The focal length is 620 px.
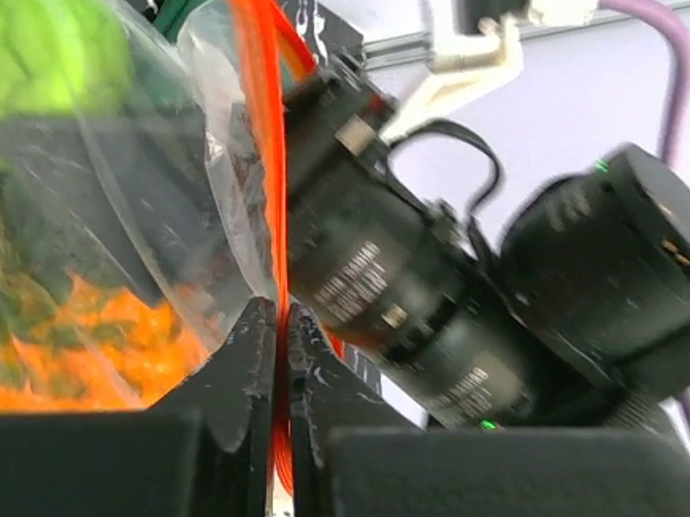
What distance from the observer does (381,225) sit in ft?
0.64

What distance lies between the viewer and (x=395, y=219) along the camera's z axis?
0.652 ft

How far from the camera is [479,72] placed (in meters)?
0.19

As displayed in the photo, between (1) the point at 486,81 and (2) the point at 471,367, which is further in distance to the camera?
(2) the point at 471,367

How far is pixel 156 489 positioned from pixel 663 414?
20.8 cm

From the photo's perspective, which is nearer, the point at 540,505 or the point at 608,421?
the point at 540,505

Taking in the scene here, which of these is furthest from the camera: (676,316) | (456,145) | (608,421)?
(456,145)

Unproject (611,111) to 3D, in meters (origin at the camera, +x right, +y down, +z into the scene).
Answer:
(0.294, -0.163, 0.701)

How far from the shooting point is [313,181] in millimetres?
187

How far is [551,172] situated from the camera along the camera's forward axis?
2.391 feet

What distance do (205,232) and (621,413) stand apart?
0.15 meters

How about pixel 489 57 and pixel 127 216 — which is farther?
pixel 127 216

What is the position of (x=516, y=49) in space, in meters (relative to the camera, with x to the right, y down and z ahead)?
(0.051, -0.063, 0.188)

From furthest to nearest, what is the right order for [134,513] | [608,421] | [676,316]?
[608,421]
[676,316]
[134,513]

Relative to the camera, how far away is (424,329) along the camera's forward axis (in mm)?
206

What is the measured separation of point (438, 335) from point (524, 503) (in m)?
0.17

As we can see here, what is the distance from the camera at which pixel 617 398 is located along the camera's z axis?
20.6cm

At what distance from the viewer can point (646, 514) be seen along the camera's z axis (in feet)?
0.12

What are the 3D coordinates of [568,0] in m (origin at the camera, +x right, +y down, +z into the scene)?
(0.065, -0.075, 0.182)

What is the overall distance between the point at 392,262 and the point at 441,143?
609mm

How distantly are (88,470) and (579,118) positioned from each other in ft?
2.47

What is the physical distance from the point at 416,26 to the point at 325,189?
2.059ft

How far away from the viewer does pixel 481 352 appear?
8.29 inches
